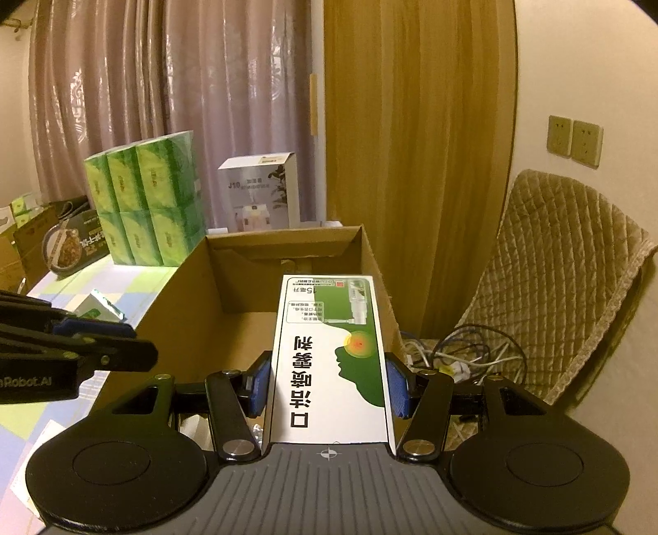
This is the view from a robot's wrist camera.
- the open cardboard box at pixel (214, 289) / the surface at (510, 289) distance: 24.6 in
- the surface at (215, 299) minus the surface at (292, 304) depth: 10.2 in
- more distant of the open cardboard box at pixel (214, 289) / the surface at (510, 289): the surface at (510, 289)
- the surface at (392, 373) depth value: 4.7 in
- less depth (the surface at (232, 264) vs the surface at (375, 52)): the surface at (232, 264)
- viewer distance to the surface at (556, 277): 18.8 in
